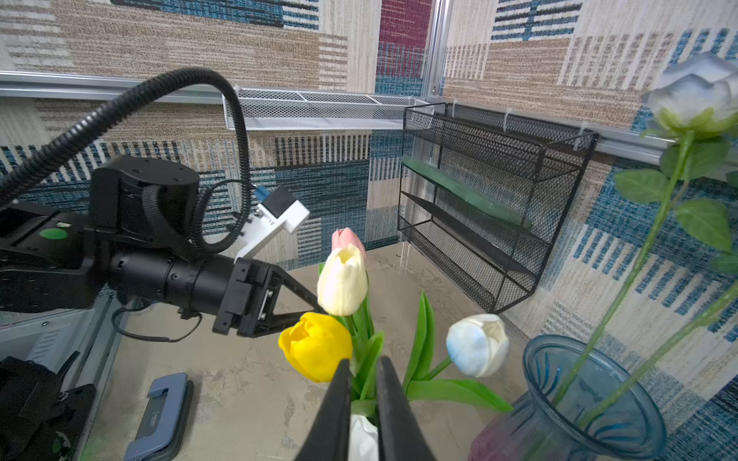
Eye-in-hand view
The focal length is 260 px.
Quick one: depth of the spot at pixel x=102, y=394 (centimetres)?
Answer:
Around 40.7 cm
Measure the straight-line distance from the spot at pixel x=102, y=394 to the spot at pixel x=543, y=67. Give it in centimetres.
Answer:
Around 88.8 cm
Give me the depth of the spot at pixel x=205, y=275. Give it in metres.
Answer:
Around 0.243 m
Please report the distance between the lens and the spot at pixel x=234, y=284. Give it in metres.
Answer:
Around 0.234 m
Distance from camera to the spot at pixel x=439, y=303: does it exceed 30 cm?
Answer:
Yes
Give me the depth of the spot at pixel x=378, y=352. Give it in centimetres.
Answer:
Around 18.0 cm
